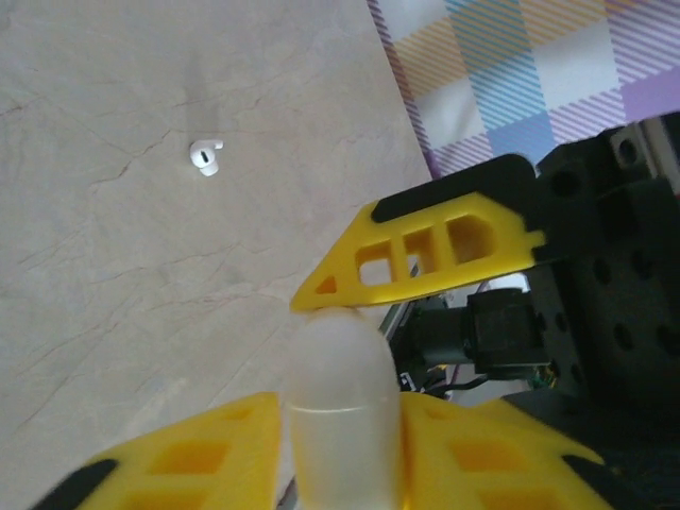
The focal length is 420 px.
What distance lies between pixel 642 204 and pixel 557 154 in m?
0.035

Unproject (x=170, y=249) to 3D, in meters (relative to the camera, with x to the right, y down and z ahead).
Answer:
(-0.098, -0.004, 0.250)

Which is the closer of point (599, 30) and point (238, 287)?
point (238, 287)

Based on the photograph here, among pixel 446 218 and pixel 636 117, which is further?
pixel 636 117

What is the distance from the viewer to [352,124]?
458mm

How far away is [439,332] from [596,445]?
375 mm

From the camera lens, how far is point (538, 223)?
90mm

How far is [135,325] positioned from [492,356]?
315 mm

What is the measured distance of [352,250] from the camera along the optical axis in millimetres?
105

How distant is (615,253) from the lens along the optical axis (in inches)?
3.60

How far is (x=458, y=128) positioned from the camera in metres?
0.657

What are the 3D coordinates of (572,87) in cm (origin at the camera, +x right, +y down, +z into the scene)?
(32.7, -23.2, 56.7)

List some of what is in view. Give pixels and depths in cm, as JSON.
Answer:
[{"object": "white earbud", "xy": [205, 157], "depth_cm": 27.8}]

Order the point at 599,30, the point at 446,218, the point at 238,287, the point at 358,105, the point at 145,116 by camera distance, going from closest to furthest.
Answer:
the point at 446,218 < the point at 145,116 < the point at 238,287 < the point at 358,105 < the point at 599,30

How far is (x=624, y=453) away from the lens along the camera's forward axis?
0.259 feet

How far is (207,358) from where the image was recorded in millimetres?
258

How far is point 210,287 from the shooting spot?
27.0 cm
